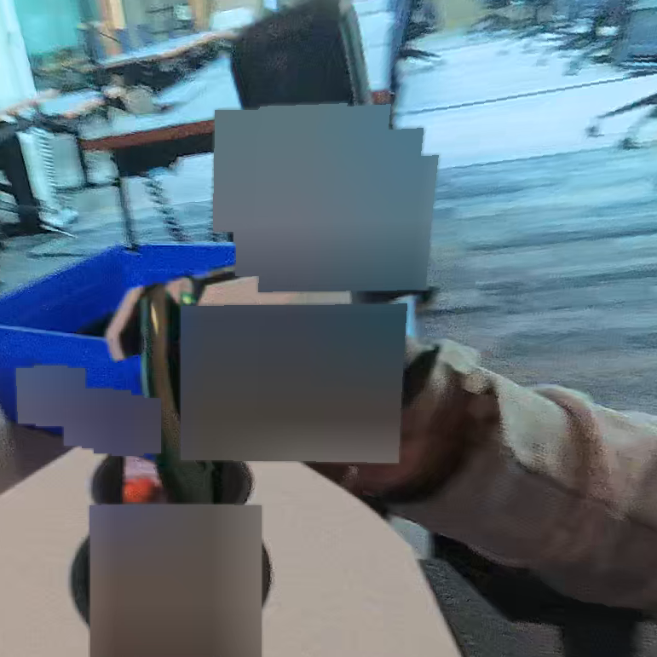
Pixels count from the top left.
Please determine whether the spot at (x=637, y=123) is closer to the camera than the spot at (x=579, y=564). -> no
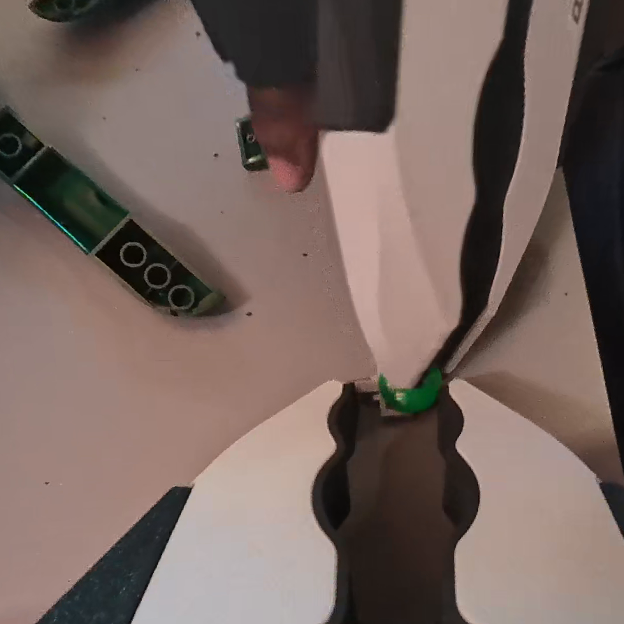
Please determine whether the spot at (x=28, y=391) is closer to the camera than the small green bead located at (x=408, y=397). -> no
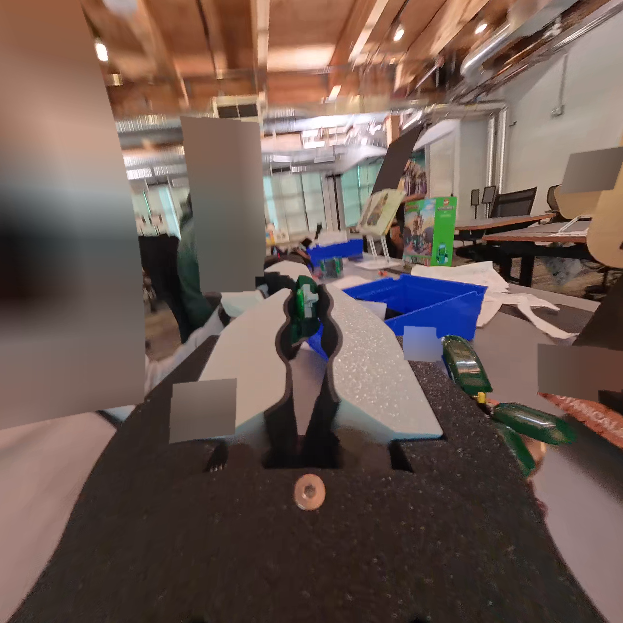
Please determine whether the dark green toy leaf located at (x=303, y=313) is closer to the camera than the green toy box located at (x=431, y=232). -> yes
